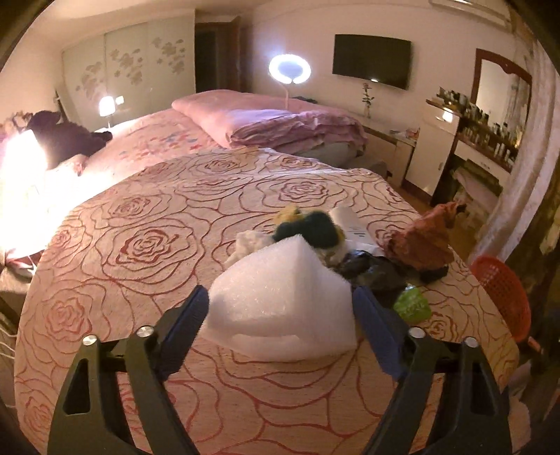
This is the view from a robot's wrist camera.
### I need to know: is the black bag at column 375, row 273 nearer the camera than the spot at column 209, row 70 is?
Yes

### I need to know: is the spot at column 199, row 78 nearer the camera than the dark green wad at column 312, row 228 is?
No

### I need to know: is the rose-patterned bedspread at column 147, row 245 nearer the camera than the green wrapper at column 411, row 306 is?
No

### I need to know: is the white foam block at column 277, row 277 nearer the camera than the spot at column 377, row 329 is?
No

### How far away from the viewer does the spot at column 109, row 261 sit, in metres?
It's about 0.188 m away.

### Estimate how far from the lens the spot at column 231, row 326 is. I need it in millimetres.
The camera is 104 mm from the spot at column 231, row 326.

